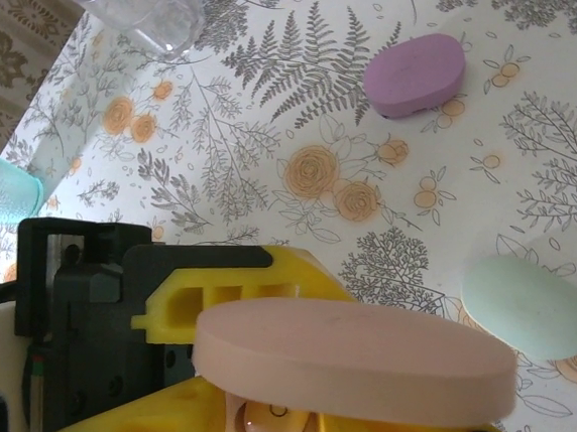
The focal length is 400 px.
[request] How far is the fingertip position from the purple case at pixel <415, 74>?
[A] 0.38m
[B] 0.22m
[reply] [B]
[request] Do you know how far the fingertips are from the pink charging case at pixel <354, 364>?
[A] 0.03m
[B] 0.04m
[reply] [B]
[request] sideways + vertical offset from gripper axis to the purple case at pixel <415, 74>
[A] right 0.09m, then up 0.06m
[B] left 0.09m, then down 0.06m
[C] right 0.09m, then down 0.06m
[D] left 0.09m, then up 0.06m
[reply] [A]
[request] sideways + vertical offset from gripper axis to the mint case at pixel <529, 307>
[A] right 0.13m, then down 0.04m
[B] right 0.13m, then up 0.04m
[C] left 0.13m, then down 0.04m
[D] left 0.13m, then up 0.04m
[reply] [A]
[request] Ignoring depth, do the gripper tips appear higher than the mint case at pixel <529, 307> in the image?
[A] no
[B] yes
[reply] [A]
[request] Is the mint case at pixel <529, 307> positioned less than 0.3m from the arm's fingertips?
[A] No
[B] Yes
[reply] [B]
